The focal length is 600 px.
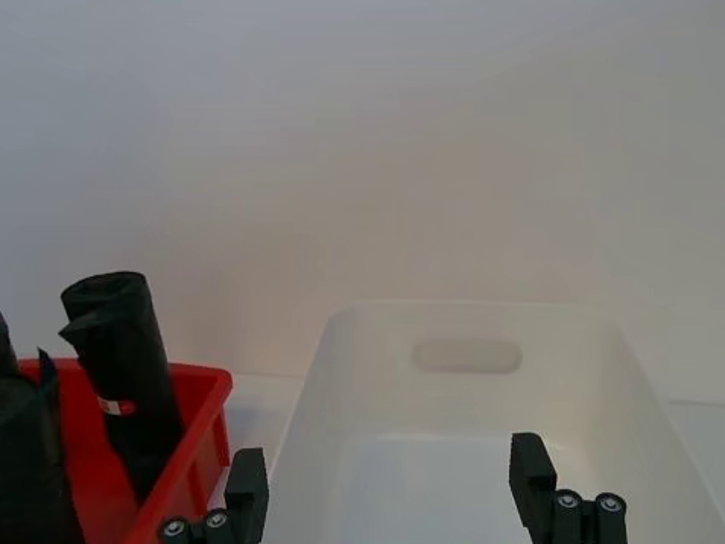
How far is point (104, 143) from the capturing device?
475mm

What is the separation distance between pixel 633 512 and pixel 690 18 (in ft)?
1.006

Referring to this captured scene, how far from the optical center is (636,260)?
17.70 inches

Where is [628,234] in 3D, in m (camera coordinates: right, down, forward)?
(0.199, -0.028, 0.441)

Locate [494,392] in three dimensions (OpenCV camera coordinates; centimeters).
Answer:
(9.8, 9.0, 44.1)

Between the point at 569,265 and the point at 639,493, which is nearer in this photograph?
the point at 639,493

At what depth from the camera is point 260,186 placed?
0.470 metres

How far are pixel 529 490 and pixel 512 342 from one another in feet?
0.945

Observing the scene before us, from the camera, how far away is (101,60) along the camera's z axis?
0.446m

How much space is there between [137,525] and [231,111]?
0.287 meters

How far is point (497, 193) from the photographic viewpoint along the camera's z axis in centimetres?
44.4

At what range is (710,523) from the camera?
0.251m

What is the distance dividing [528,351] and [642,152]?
16.1 centimetres

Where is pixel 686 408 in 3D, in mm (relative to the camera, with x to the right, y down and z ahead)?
(270, 114, 491)

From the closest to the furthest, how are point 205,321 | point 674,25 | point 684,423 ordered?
point 674,25 < point 684,423 < point 205,321

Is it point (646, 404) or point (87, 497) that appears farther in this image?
point (87, 497)

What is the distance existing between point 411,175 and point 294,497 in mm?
244

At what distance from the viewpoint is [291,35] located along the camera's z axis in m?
0.417

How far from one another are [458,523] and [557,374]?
0.125 meters

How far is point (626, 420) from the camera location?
1.169ft

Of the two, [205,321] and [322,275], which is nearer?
[322,275]

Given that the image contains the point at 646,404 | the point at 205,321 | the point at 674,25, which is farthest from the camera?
the point at 205,321

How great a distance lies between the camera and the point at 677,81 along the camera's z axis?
0.391 meters
